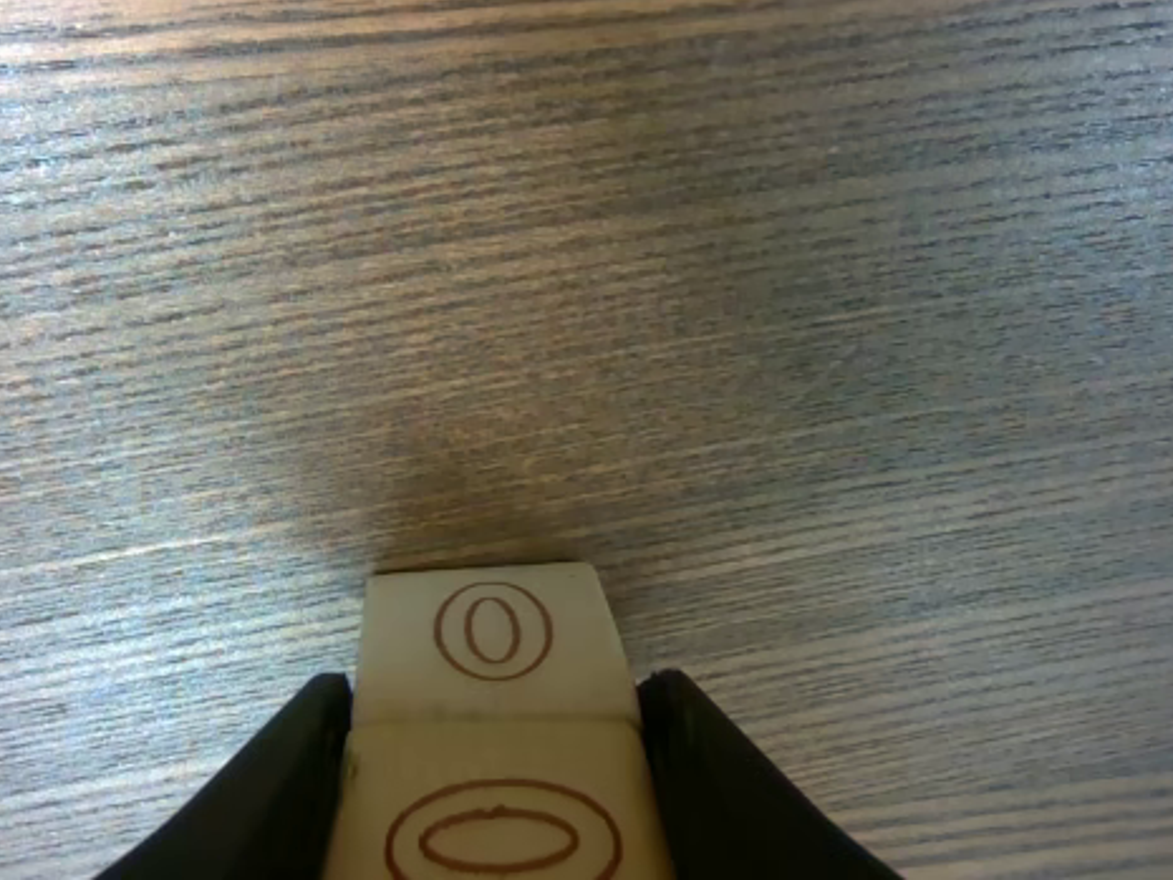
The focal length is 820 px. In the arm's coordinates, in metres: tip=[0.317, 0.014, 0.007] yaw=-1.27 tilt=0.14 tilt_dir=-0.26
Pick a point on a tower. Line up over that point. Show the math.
Tower: pixel (485, 634)
Going straight down, the gripper lands at: (487, 617)
Error right in the image ≈ -0.002 m
Error up in the image ≈ 0.010 m, ignoring height (the point only appears below the landing spot because of the viewpoint)
Image right, in the arm's axes = (cos(yaw), sin(yaw)) = (cos(-1.27), sin(-1.27)) = (0.296, -0.955)
Image up, in the arm's axes = (-sin(yaw), cos(yaw)) = (0.955, 0.296)
Move = error right × image right + error up × image up = -0.002 × (0.296, -0.955) + 0.010 × (0.955, 0.296) = (0.009, 0.005) m
Goal = tip + move = (0.317, 0.014) + (0.009, 0.005) = (0.326, 0.019) m
Distance to move = √(0.009² + 0.005²) = 0.010 m
Lined up to begin with (within 0.02 m)? 0.010 < 0.02, so yes
